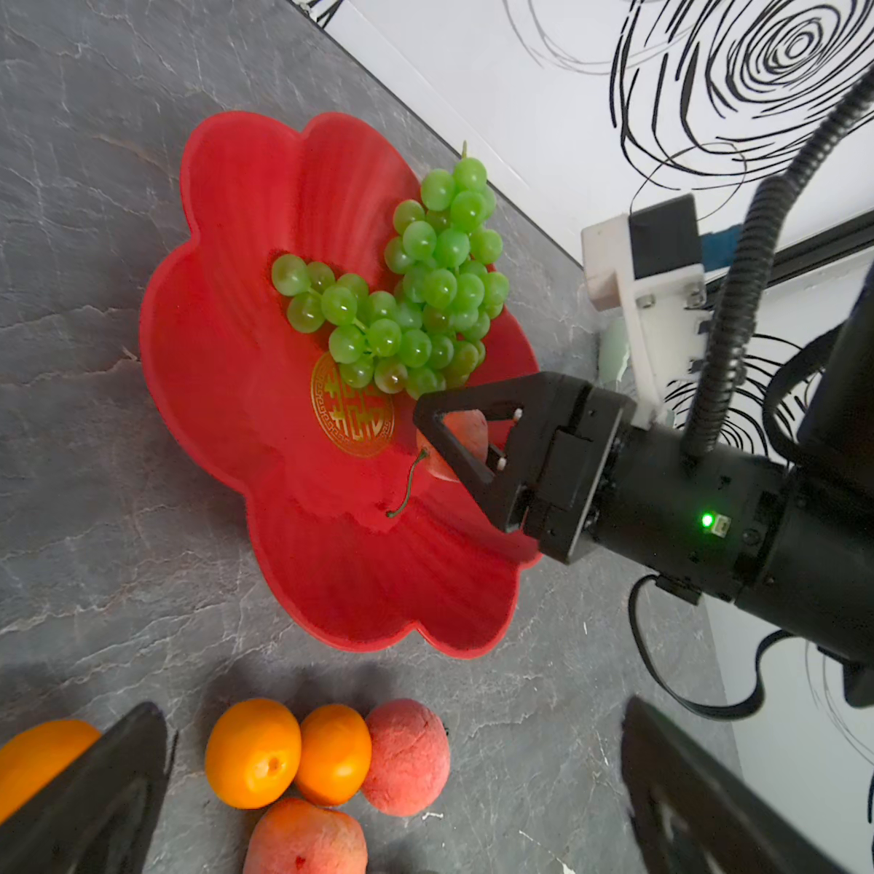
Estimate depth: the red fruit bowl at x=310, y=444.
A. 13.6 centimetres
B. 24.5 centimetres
B
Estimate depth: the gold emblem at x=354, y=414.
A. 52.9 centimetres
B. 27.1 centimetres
B
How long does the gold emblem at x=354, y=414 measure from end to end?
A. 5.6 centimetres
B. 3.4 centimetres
A
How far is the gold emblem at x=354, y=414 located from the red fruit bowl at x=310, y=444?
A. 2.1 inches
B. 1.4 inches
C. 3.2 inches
B
